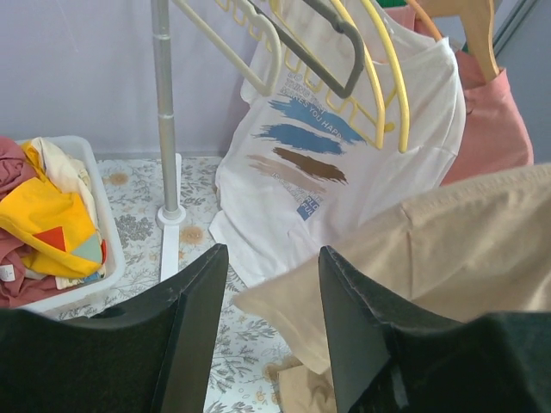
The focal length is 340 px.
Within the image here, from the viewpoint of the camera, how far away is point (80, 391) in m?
0.046

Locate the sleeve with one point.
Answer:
(466, 241)

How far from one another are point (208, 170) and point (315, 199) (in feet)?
0.913

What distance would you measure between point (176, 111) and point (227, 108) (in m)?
0.116

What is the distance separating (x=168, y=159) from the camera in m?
0.562

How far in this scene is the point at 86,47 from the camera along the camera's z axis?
0.605 meters

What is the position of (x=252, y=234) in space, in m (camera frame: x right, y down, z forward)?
(-0.052, 0.048, 0.698)

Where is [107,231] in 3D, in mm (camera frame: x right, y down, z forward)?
(-271, 31, 529)

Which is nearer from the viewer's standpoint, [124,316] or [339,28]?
[124,316]

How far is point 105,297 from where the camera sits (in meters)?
0.562

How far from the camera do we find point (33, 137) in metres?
0.711

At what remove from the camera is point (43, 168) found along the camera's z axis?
0.575 m

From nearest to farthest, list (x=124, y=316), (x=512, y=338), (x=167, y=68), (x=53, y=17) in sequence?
(x=512, y=338), (x=124, y=316), (x=167, y=68), (x=53, y=17)

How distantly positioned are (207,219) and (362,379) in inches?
25.93

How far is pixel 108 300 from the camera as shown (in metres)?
0.560

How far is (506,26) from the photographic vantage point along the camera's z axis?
811 mm

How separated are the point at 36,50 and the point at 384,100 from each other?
23.79 inches

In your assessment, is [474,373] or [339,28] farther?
[339,28]
